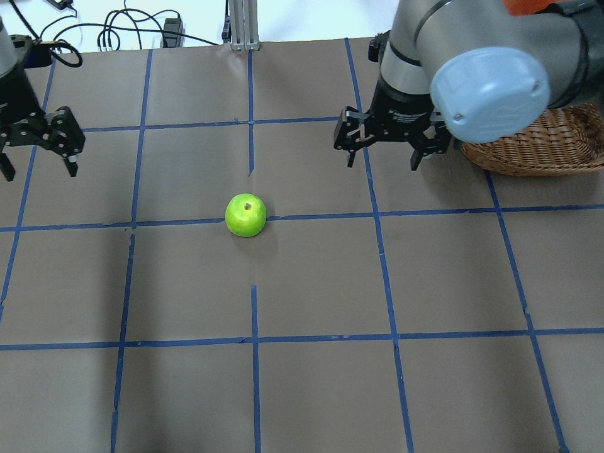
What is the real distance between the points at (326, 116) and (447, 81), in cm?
63.7
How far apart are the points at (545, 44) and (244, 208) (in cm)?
55.2
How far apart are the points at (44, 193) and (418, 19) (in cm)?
80.4
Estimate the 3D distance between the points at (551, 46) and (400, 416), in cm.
59.2
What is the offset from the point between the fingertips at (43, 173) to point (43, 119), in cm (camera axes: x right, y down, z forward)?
3.6, -6.0, -8.1
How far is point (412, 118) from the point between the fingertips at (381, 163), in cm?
14.1
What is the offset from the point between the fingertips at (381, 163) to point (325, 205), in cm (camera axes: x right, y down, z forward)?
-4.0, 5.1, 22.9
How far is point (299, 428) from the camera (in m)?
0.72
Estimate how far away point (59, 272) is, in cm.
86.1
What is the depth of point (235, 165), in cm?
93.9
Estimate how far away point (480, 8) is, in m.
0.35
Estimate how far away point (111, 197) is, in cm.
92.0
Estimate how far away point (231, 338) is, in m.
0.79
